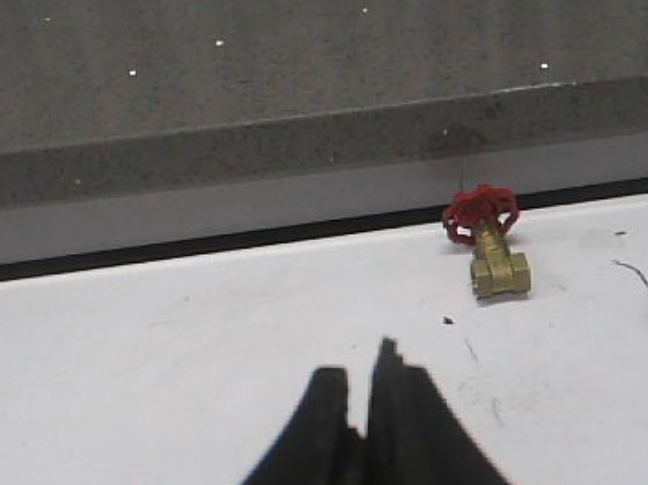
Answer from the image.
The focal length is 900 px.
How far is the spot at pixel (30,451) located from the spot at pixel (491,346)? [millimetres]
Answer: 260 millimetres
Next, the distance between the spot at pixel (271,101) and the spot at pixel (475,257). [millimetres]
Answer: 174 millimetres
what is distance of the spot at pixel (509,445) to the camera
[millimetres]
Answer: 454 millimetres
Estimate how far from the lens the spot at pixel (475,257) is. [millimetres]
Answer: 568 millimetres
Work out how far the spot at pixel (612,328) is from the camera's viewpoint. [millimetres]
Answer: 518 millimetres
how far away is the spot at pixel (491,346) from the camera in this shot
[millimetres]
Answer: 519 millimetres
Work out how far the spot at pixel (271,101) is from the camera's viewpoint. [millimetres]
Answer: 612 millimetres
